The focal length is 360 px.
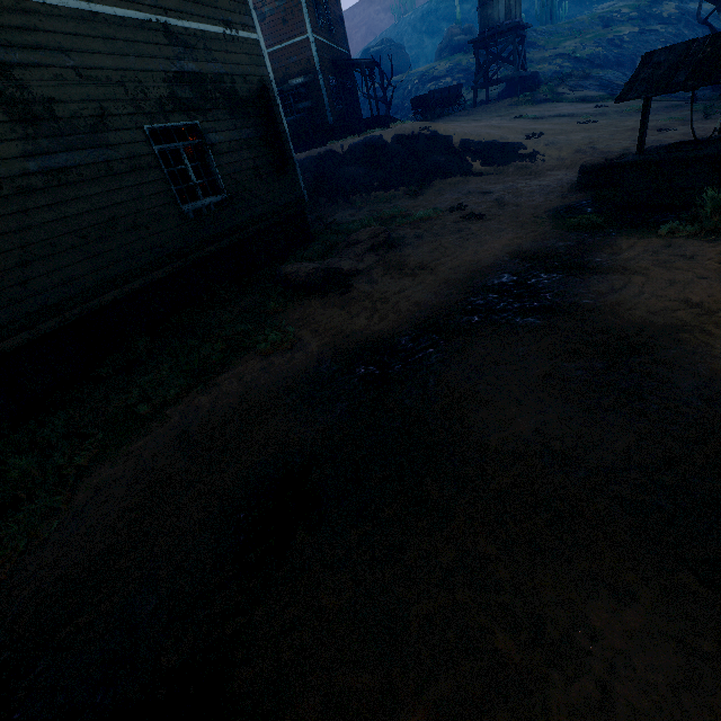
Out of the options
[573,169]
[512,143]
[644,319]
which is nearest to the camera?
[644,319]

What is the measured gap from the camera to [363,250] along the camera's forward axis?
8.07 meters

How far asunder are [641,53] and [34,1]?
4159 cm

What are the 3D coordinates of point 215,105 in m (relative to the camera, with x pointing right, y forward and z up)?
(-3.25, 8.09, 5.73)

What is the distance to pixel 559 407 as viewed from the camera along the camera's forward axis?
3.02m

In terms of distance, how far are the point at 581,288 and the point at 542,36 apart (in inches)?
1741

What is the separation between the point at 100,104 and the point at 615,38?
4281 cm

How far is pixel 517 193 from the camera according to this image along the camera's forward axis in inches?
402

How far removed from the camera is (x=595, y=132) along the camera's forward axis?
43.3 ft

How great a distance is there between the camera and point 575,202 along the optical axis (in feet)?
26.5

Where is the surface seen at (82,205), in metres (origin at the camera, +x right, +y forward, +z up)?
(-4.50, 5.84, 2.51)

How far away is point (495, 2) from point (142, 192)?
25353mm

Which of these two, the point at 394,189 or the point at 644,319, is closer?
the point at 644,319

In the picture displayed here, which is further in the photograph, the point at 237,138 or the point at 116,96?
the point at 237,138

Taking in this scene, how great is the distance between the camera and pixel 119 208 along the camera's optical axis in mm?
6352

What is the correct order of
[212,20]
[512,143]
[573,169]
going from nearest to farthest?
[212,20] < [573,169] < [512,143]

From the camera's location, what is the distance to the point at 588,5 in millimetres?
49938

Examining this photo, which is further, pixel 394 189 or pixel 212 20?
pixel 394 189

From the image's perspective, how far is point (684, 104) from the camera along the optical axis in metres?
15.6

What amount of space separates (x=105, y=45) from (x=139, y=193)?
2299mm

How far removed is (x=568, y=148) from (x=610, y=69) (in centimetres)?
2624

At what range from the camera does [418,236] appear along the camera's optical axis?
8742 mm

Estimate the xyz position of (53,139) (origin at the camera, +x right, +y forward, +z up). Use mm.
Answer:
(-4660, 5473, 3361)
